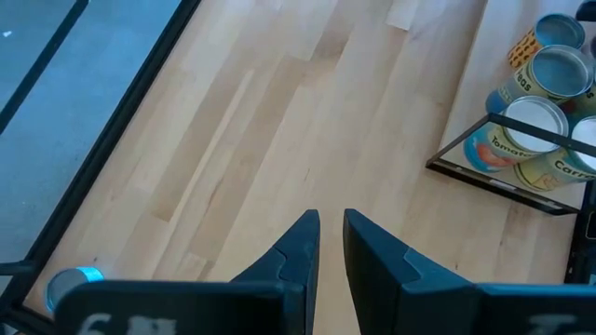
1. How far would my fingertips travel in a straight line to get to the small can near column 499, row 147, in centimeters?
The gap is 33.8 cm.
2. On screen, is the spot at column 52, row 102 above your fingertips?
Yes.
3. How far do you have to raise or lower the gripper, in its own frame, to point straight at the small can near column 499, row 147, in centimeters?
Go 4.0 cm down.
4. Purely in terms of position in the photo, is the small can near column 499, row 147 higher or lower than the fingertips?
In the photo, the small can near column 499, row 147 appears higher than the fingertips.
